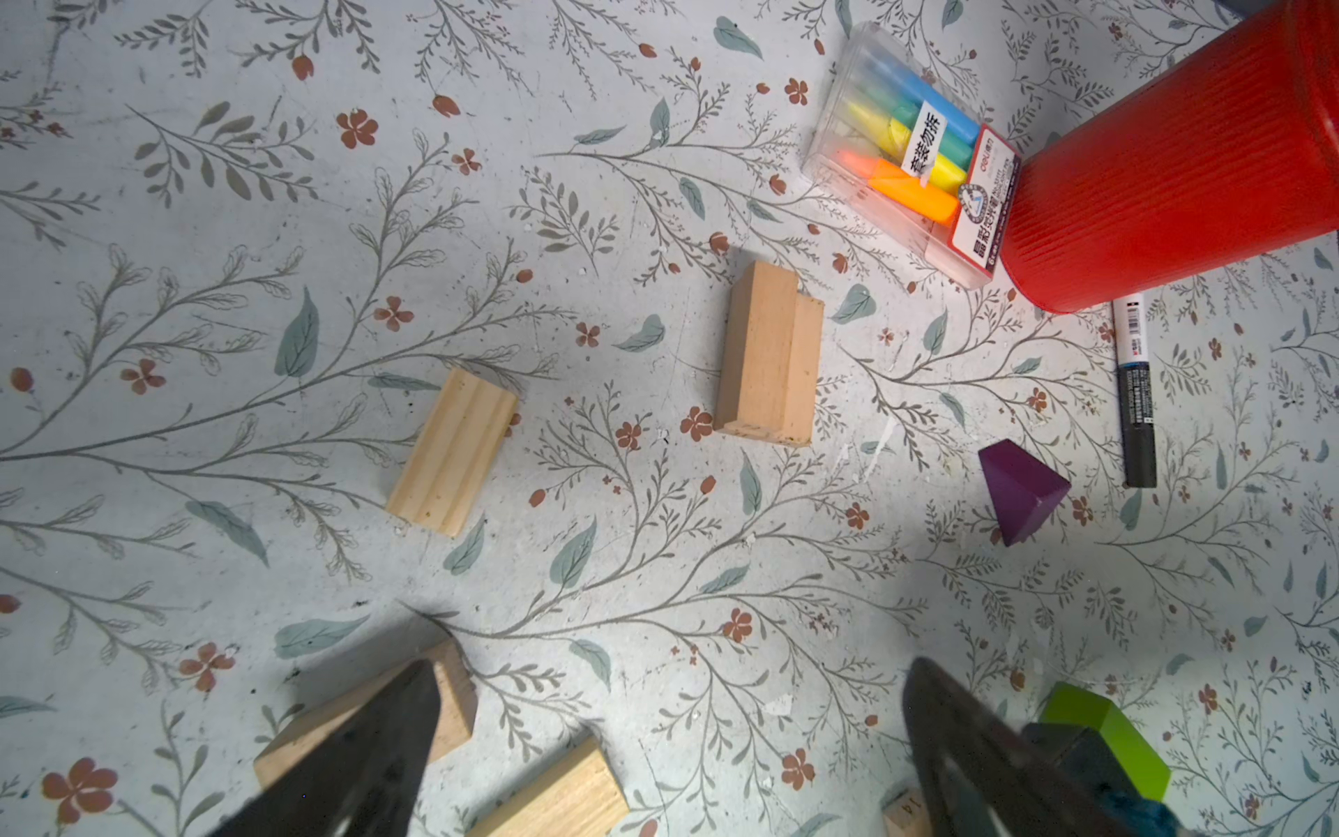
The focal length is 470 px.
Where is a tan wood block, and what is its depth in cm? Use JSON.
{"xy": [574, 803], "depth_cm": 19.2}
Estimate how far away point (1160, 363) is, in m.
0.358
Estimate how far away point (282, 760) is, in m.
0.154
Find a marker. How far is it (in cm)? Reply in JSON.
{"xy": [1132, 370], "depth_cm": 33.2}
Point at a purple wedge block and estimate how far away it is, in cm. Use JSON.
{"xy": [1029, 489], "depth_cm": 27.0}
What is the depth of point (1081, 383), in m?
0.330
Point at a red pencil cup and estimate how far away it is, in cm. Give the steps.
Position in the image: (1192, 178)
Edge pixels: (1154, 80), (1214, 268)
Apparent size = √((1214 − 1154)² + (268 − 80)²) = 197 px
Physical size ≈ 9.7 cm
Distance = focal length × physical size ÷ apparent size = 470 × 9.7 ÷ 197 = 23.1 cm
